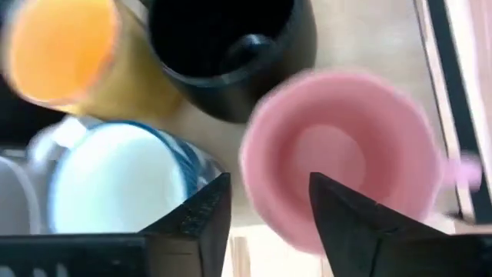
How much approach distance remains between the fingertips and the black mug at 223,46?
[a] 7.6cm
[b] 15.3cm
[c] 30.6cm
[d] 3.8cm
[b] 15.3cm
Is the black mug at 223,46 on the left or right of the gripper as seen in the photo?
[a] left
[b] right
[a] left
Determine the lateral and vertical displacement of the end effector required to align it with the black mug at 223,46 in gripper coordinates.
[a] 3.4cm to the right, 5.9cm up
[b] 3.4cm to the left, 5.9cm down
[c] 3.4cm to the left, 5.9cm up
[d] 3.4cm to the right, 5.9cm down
[c] 3.4cm to the left, 5.9cm up
